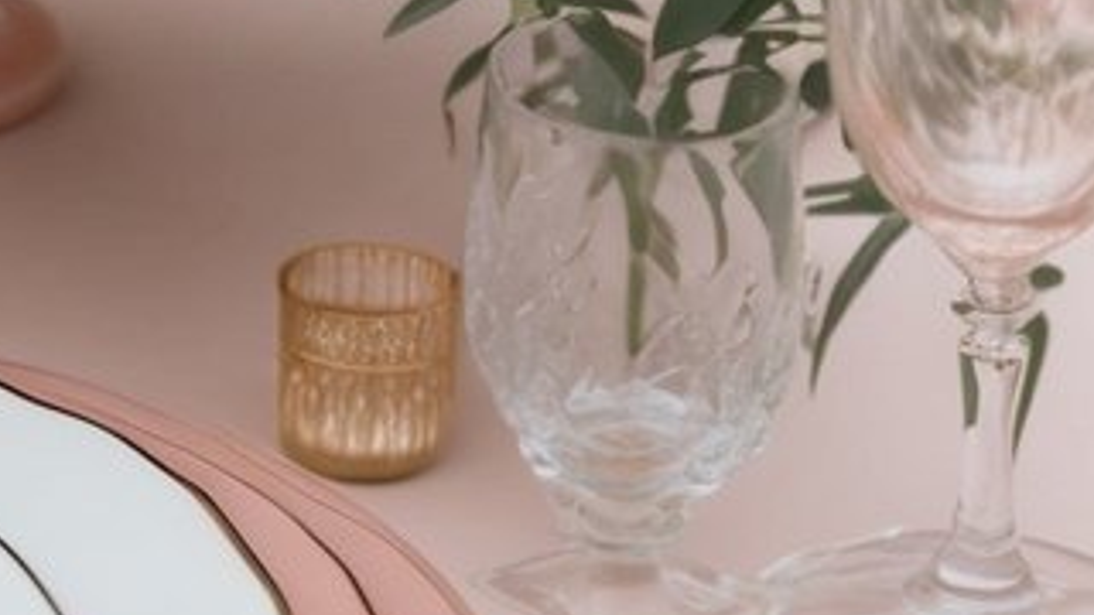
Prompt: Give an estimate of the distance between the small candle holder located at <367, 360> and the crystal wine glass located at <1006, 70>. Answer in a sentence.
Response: Measured in 3D, the distance from the small candle holder located at <367, 360> to the crystal wine glass located at <1006, 70> is 0.16 m.

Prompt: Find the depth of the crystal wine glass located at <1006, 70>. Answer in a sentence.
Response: In this image, the depth of the crystal wine glass located at <1006, 70> is roughly 1.49 m.

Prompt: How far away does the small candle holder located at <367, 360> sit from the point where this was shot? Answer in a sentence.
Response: As far as I can tell, the small candle holder located at <367, 360> is 1.60 m from the camera.

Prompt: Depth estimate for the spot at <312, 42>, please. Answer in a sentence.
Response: From the lens, the spot at <312, 42> is about 1.75 m away.

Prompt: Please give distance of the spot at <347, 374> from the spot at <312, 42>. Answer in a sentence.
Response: A straight line from the spot at <347, 374> to the spot at <312, 42> would be 0.16 m long.

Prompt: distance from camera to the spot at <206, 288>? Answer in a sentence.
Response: From where the picture was taken, the spot at <206, 288> is about 1.66 m away.

